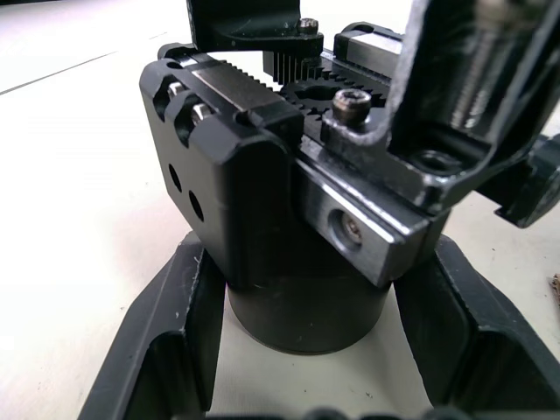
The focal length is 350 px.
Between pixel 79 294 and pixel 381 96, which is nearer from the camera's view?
pixel 381 96

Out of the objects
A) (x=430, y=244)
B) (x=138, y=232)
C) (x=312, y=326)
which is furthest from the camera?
(x=138, y=232)

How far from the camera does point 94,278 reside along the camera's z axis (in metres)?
0.10

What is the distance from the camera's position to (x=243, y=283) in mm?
67

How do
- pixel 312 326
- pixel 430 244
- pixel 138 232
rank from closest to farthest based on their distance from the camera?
pixel 430 244 → pixel 312 326 → pixel 138 232

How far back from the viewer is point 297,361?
8.8 centimetres

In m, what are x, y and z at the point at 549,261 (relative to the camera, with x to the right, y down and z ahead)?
(0.089, 0.017, 0.110)

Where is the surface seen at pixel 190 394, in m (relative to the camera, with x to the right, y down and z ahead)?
(-0.017, 0.035, 0.064)

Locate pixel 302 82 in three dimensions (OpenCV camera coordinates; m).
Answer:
(0.005, -0.026, 0.070)

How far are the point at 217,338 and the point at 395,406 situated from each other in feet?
0.15

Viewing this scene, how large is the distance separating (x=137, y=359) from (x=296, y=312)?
3.5cm

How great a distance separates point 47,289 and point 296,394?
0.08 meters

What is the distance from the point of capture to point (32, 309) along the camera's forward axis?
0.10m

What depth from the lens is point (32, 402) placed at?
0.08m

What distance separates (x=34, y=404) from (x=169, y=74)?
0.08 meters

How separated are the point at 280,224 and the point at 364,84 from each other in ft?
0.11

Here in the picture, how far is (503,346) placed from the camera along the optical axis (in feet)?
0.19

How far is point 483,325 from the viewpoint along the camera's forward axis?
2.22 inches

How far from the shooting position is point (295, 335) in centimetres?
8.2

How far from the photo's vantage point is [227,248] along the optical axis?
6.1cm

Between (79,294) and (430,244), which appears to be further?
(79,294)

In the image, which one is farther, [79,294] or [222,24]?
[79,294]
